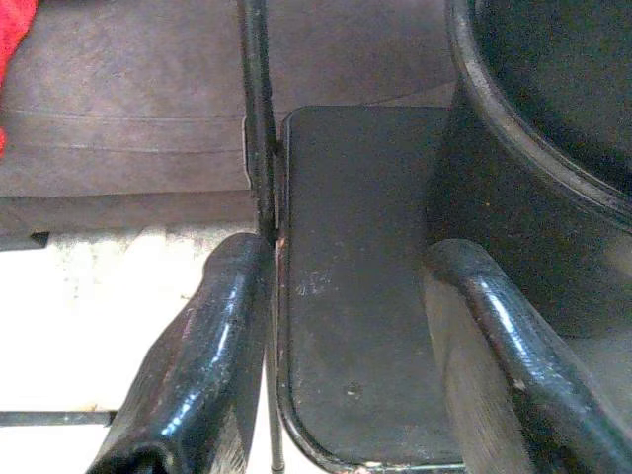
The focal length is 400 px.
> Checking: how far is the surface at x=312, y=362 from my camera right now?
316 millimetres.
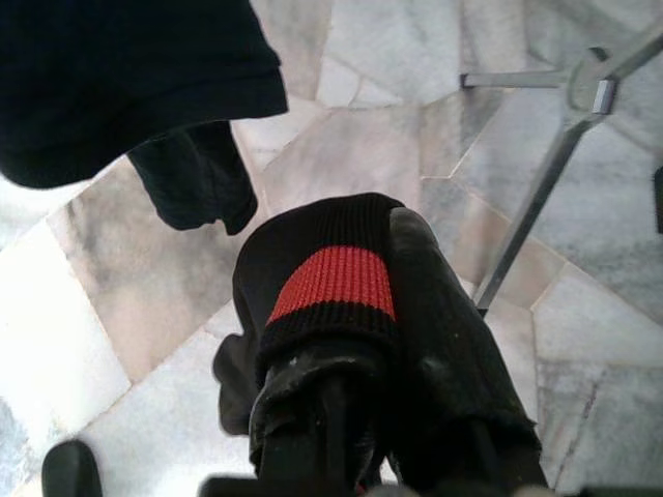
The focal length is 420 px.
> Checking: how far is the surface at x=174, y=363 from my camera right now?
646 millimetres.
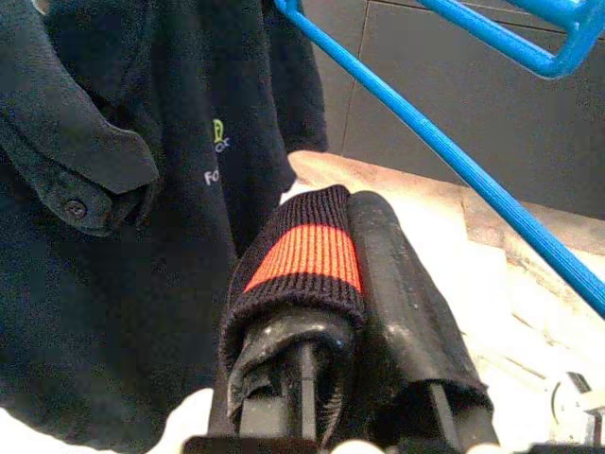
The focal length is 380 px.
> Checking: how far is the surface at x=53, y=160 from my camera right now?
154 millimetres.
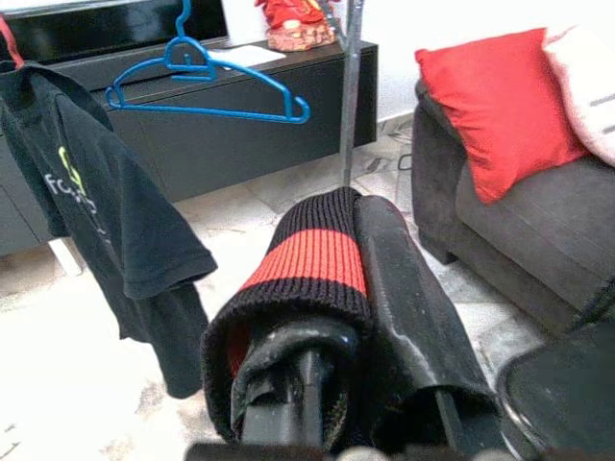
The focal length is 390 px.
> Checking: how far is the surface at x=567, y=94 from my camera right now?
725 millimetres.
